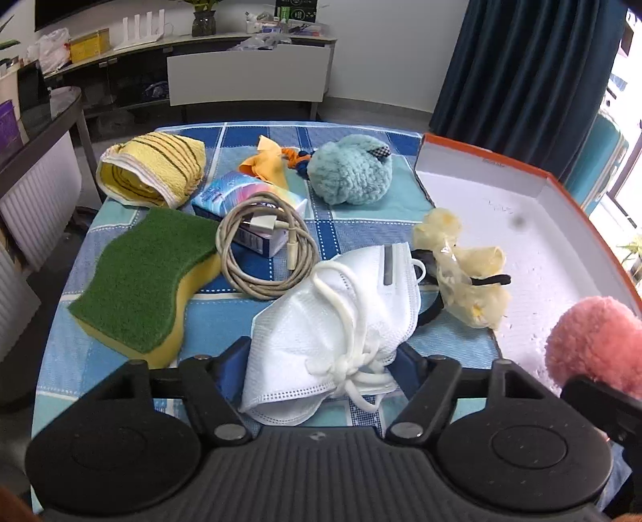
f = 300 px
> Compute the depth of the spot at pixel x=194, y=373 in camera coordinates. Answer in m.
0.085m
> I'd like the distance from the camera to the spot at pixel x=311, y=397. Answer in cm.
12.2cm
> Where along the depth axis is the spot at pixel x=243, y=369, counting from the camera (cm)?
11.9cm
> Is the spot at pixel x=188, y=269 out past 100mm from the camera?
yes
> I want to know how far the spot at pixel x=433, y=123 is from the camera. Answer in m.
1.384m
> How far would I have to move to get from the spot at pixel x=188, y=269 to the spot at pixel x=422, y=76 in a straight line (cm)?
165.9cm
